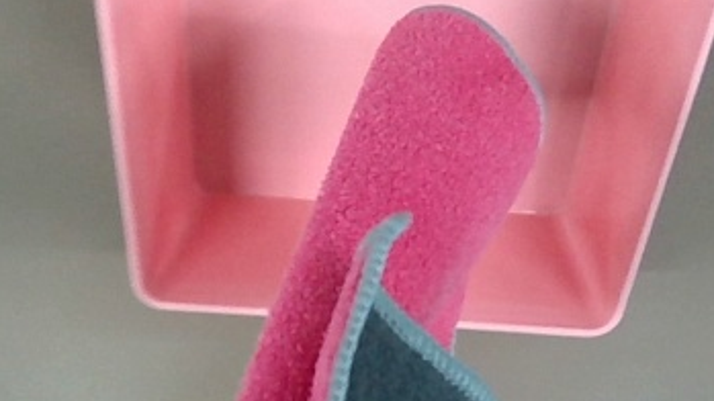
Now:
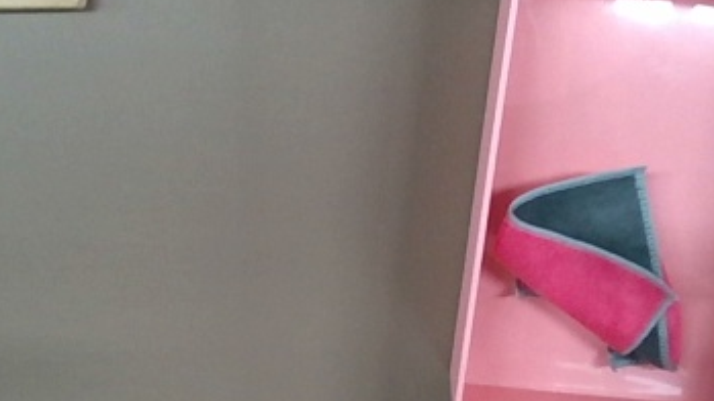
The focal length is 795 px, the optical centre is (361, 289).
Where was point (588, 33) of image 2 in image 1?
out of view
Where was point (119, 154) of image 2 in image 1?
out of view
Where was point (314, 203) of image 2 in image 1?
out of view
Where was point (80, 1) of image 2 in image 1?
out of view
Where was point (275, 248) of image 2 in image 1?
out of view
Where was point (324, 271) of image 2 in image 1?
out of view
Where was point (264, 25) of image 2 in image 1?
out of view
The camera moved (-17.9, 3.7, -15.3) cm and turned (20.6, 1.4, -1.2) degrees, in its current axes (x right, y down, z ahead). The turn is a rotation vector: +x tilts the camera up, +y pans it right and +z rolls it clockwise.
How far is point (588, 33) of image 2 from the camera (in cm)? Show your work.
Same point in image 1: out of view, so can't triangulate
Depth by eye ~ 54.2 cm
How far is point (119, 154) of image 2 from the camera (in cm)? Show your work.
Same point in image 1: out of view, so can't triangulate
Depth by eye ~ 56.4 cm
